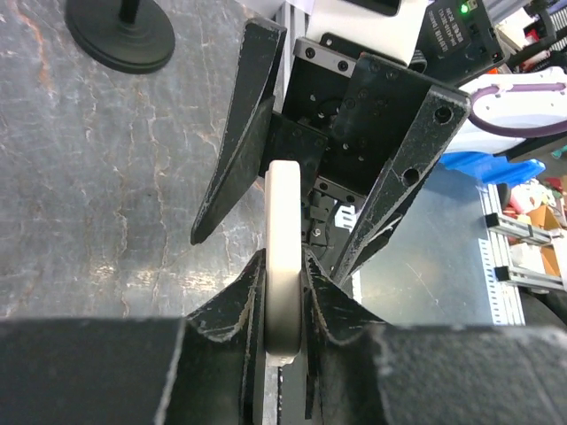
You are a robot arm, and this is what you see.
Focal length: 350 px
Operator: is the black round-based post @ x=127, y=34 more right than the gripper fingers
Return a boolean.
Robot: false
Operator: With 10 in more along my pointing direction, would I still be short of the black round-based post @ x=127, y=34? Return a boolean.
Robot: true
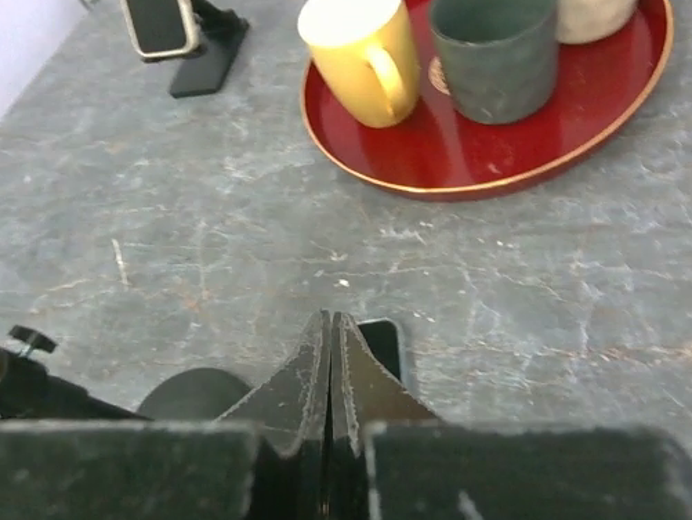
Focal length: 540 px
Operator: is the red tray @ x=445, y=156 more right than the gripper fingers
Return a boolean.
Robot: true
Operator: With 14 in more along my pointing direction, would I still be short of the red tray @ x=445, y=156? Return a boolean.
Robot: false
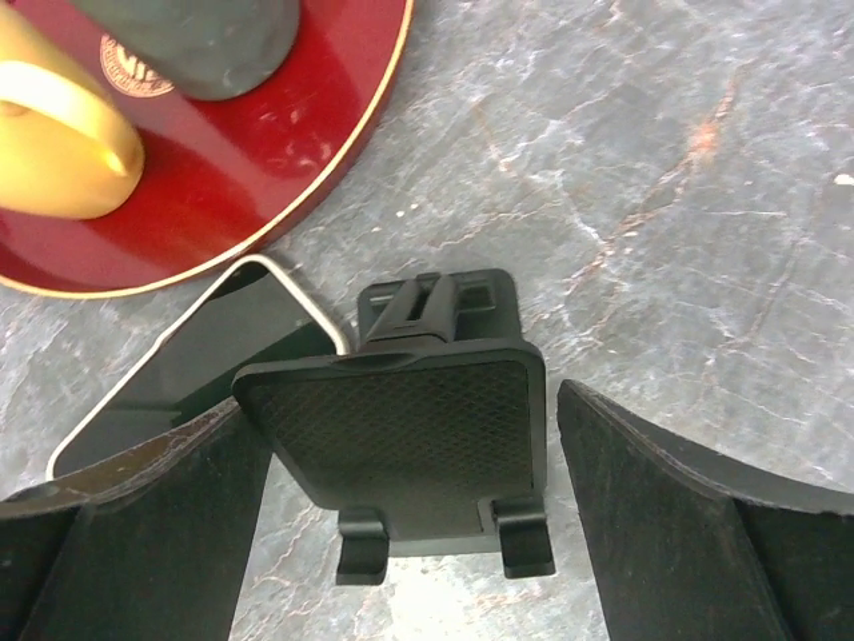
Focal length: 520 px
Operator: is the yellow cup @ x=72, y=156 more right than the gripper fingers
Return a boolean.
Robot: false
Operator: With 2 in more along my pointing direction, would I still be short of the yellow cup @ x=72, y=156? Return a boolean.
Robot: true
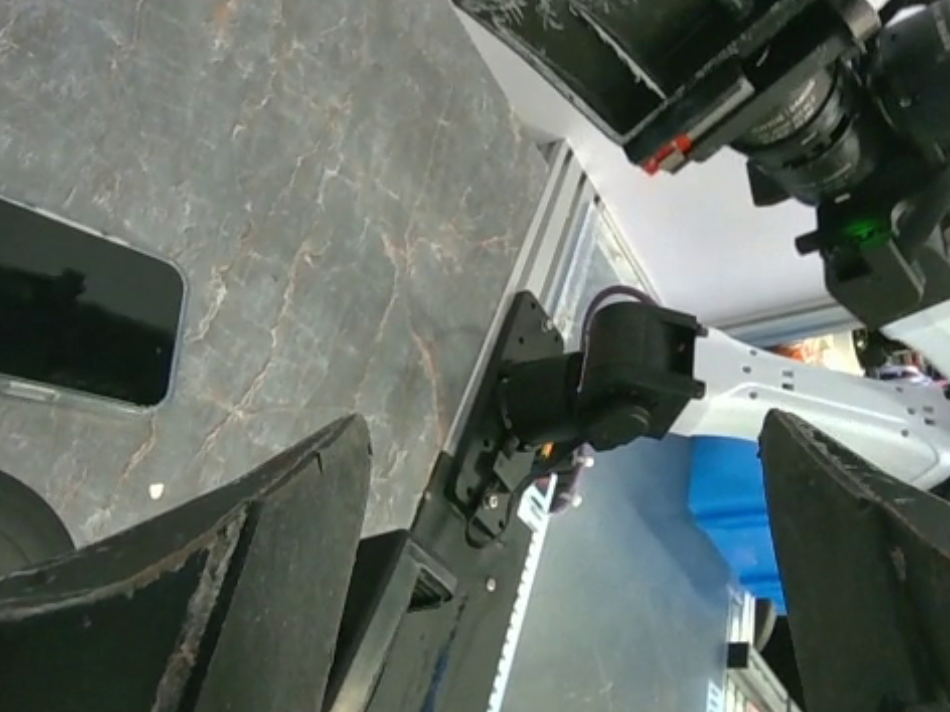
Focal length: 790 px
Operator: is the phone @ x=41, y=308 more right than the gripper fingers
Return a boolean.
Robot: false
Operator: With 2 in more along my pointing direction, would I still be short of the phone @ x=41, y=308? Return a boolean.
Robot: true
